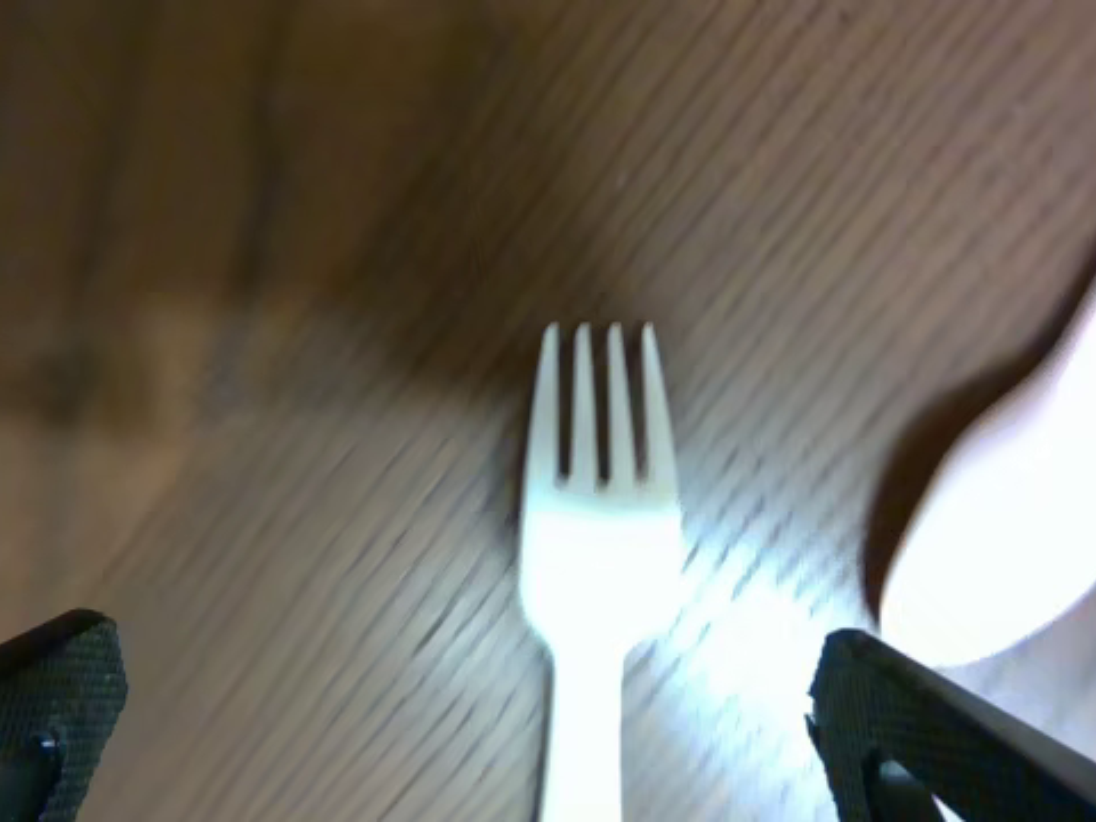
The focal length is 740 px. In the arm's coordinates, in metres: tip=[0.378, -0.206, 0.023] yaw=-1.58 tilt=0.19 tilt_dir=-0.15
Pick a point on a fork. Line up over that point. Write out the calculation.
Fork: at (601, 549)
Going straight down, the gripper lands at: (456, 561)
Offset right in the image ≈ 0.024 m
Offset up in the image ≈ 0.004 m
Image right, in the arm's axes = (cos(yaw), sin(yaw)) = (cos(-1.58), sin(-1.58)) = (-0.009, -1.000)
Image up, in the arm's axes = (-sin(yaw), cos(yaw)) = (1.000, -0.009)
Move = offset right × image right + offset up × image up = 0.024 × (-0.009, -1.000) + 0.004 × (1.000, -0.009) = (0.004, -0.024) m
New position = tip + move = (0.378, -0.206) + (0.004, -0.024) = (0.382, -0.230) m
Distance to move = √(0.004² + (-0.024)²) = 0.024 m
Already lined up (within 0.02 m)? 0.024 ≥ 0.02, so no
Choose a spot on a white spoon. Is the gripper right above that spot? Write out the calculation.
White spoon: at (1012, 537)
Going straight down, the gripper lands at: (456, 561)
Offset right in the image ≈ 0.092 m
Offset up in the image ≈ 0.007 m
Image right, in the arm's axes = (cos(yaw), sin(yaw)) = (cos(-1.58), sin(-1.58)) = (-0.009, -1.000)
Image up, in the arm's axes = (-sin(yaw), cos(yaw)) = (1.000, -0.009)
Move = offset right × image right + offset up × image up = 0.092 × (-0.009, -1.000) + 0.007 × (1.000, -0.009) = (0.006, -0.092) m
New position = tip + move = (0.378, -0.206) + (0.006, -0.092) = (0.384, -0.298) m
Distance to move = √(0.006² + (-0.092)²) = 0.092 m
Lined up (within 0.02 m)? 0.092 ≥ 0.02, so no
